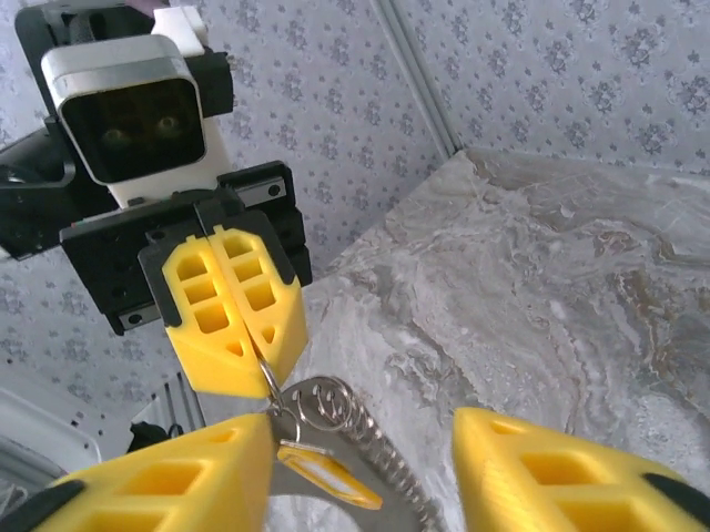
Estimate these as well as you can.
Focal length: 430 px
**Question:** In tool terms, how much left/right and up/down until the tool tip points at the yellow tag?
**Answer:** For the TCP to aim directly at the yellow tag, the required in-plane correction is 1.3 centimeters to the left and 5.6 centimeters down.

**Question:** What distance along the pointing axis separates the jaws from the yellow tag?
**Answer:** To be level with the yellow tag, the gripper must still advance 3.6 centimeters.

